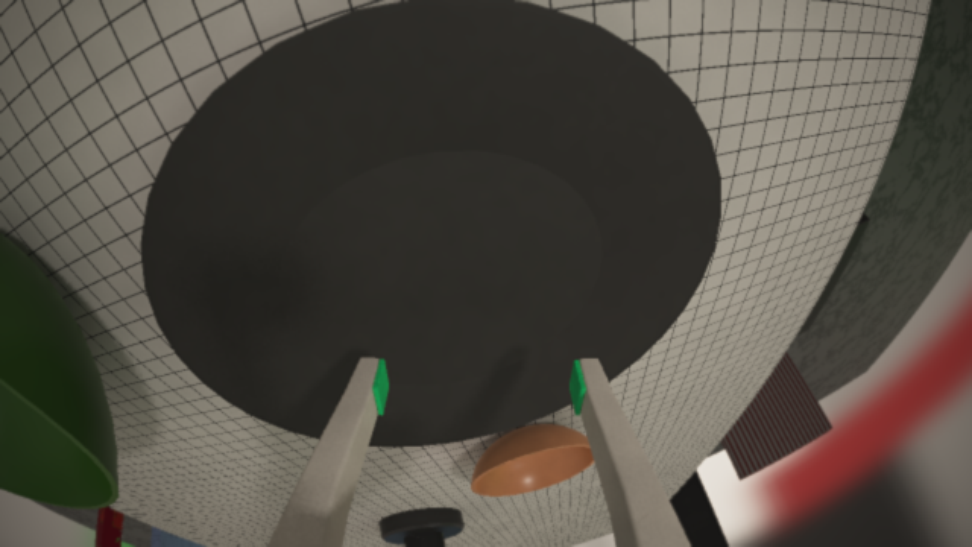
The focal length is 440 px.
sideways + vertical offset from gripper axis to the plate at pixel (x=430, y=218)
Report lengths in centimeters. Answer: left 1.6 centimetres, then up 5.5 centimetres
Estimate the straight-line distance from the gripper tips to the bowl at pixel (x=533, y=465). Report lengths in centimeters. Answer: around 20.2 centimetres
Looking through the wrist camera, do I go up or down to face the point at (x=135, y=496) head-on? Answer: down
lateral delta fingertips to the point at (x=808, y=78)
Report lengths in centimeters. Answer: right 13.5 centimetres
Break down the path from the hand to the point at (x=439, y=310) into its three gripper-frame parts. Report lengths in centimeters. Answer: left 1.6 centimetres, then up 0.9 centimetres, then forward 2.8 centimetres
